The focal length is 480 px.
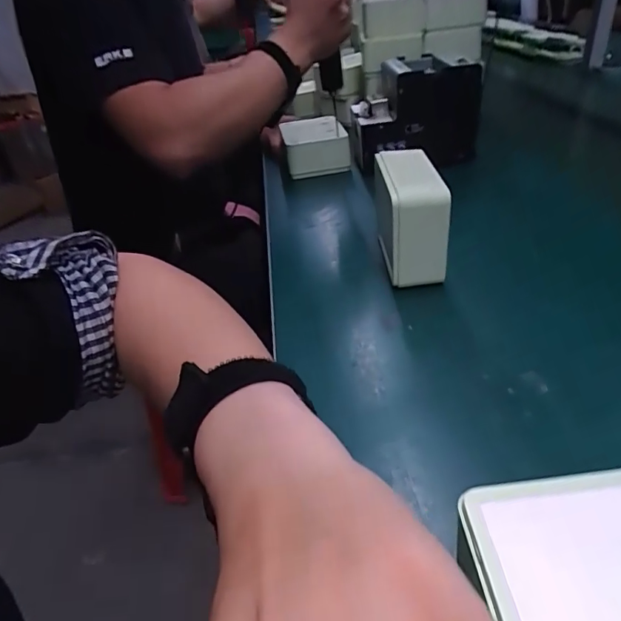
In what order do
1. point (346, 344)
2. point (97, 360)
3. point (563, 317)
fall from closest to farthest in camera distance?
1. point (97, 360)
2. point (346, 344)
3. point (563, 317)

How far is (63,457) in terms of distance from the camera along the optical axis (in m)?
1.34

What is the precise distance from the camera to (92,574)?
4.385 ft

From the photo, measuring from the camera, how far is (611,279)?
4.322 feet

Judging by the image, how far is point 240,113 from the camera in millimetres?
635

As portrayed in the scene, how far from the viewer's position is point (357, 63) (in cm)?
99.0

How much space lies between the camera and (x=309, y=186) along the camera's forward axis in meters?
0.83

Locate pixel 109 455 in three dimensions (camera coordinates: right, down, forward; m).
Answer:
(-0.547, 0.395, 1.343)

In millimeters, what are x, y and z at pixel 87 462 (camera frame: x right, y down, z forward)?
(-606, 415, 1347)

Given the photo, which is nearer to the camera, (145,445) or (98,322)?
(98,322)

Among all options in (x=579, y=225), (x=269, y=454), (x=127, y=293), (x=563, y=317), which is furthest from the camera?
(x=563, y=317)

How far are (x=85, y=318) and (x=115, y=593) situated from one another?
1367 mm

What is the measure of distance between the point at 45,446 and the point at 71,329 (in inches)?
50.04

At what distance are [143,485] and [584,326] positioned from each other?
1.32 meters

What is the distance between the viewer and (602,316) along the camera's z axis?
1355mm

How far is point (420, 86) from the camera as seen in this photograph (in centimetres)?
71.5

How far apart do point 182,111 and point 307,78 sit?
0.61 m

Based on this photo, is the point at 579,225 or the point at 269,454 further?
the point at 579,225

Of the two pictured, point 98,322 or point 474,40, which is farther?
point 474,40

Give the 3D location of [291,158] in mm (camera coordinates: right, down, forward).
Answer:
(-31, -249, 786)

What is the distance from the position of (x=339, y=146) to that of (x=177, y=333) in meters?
0.57

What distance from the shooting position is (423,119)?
0.74 m
